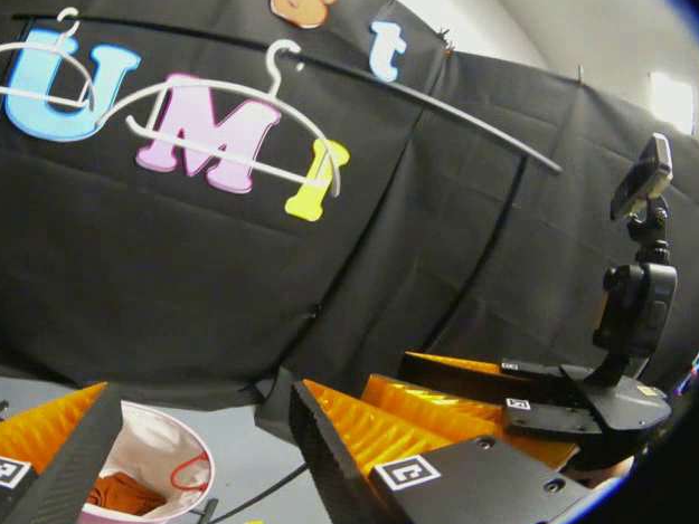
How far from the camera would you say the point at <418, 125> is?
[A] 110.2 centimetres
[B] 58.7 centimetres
A
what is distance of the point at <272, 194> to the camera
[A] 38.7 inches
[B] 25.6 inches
A
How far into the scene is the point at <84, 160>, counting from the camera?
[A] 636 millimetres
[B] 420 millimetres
A
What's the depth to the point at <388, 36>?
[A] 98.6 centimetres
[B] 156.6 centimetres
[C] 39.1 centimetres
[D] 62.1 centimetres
A
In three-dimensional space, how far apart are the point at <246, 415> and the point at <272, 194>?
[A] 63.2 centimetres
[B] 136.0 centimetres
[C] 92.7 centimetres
C
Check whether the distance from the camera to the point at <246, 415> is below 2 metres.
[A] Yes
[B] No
A
